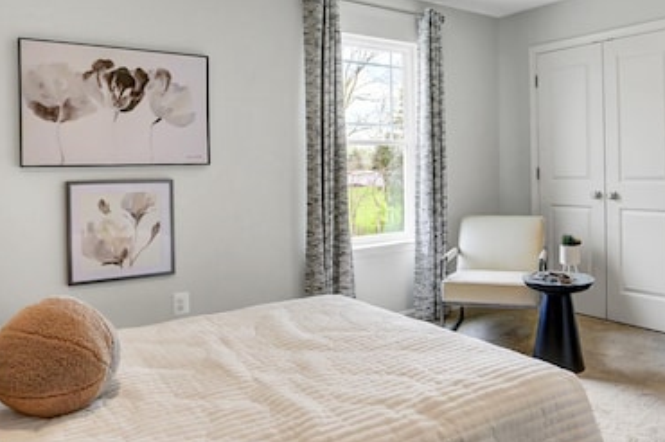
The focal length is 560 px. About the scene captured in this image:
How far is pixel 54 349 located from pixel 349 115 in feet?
9.82

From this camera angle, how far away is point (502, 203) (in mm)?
4987

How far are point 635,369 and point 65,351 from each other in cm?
304

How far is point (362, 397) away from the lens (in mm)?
1559

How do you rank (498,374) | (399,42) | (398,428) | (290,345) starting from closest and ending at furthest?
(398,428) → (498,374) → (290,345) → (399,42)

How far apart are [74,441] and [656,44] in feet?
13.4

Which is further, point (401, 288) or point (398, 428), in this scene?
point (401, 288)

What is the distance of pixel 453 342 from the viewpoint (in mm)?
1974

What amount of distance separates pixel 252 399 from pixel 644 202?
3.44m

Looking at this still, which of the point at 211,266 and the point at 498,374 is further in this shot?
the point at 211,266

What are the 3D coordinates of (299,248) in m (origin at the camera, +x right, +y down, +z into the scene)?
(-0.21, 0.18, 3.92)

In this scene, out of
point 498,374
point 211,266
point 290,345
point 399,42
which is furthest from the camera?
point 399,42

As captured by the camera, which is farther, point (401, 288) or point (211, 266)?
point (401, 288)

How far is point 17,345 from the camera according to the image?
160 centimetres

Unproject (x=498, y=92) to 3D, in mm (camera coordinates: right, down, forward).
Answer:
(1542, -1189, 4928)

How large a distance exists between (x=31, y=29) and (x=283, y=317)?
6.70 ft

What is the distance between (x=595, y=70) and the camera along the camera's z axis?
411 centimetres

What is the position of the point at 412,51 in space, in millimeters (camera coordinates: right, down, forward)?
(661, -1392, 4428)

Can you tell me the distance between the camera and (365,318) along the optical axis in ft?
7.63

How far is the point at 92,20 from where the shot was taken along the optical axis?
3216mm

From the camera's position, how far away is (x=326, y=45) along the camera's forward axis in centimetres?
382

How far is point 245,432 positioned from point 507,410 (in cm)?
68

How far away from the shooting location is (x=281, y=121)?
381cm
